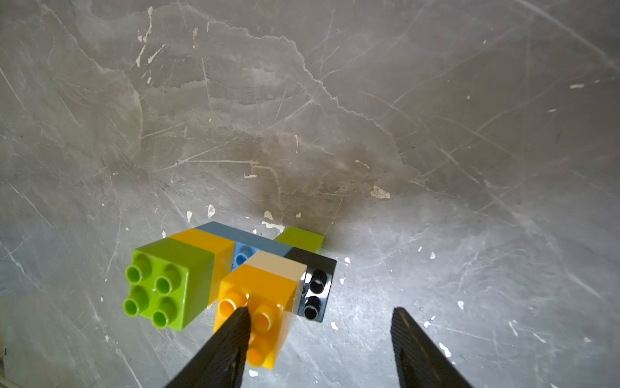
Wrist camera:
The gripper must shift which way to line up with the yellow brick at (265, 289), left or right?
=> left
How far are the pincers' tips from the lime green brick at (160, 285)? Answer in centimetres.
=> 7.9
Determine the vertical component, in the gripper camera image, of the yellow brick at (265, 289)'s offset from the gripper's pointing line. Answer in centimetres. Use signs: + is down.
=> -0.8
Tell me how much farther the gripper must advance to line up with the yellow brick at (265, 289). Answer in centimetres.
=> 0.7
